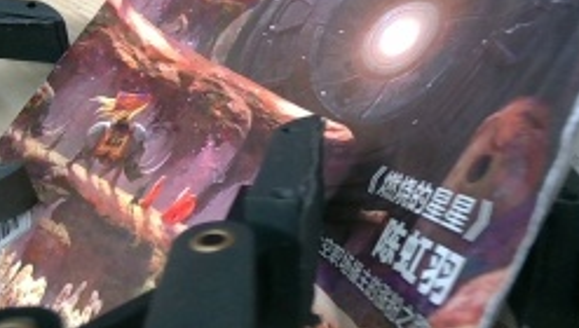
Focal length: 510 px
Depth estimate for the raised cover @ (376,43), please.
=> Approximately 12.7 cm.
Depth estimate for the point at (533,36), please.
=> Approximately 9.2 cm.
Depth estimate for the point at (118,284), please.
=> Approximately 13.5 cm.
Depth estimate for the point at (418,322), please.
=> Approximately 9.5 cm.
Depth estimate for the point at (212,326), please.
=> Approximately 5.7 cm.
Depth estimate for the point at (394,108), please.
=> Approximately 11.5 cm.
